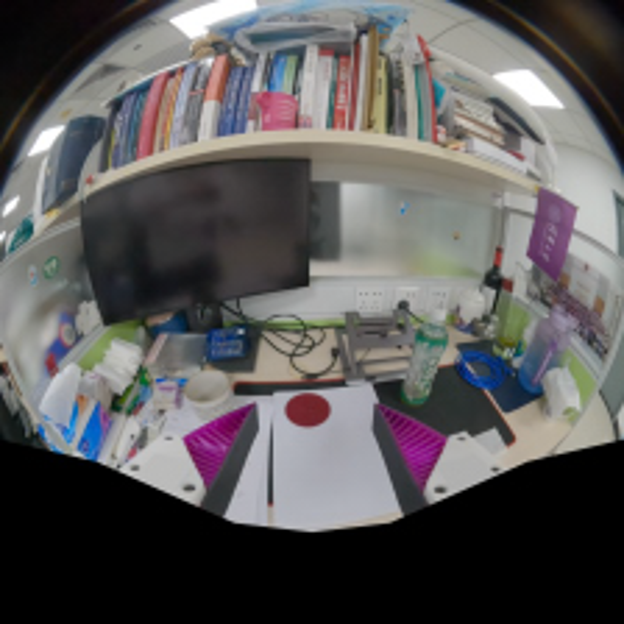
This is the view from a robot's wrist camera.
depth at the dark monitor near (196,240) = 18 in
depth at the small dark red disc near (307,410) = 18 in
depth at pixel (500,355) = 21 in
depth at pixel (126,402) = 16 in
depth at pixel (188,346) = 21 in
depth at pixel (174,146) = 13 in
